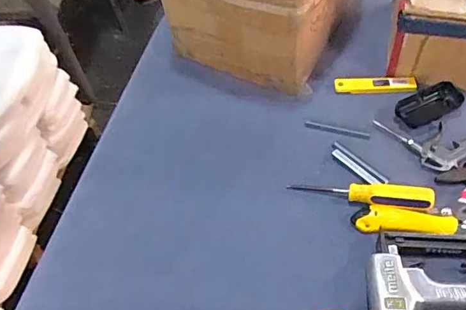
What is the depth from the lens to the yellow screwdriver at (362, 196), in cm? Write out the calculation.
Edges: (290, 190), (435, 196)
Physical span across the view ≈ 19.9 cm
Span in pixels = √((435 − 290)² + (196 − 190)²) = 145 px
Focal length ≈ 440 px
Depth = focal length × physical span / span in pixels = 440 × 19.9 / 145 = 60.4 cm
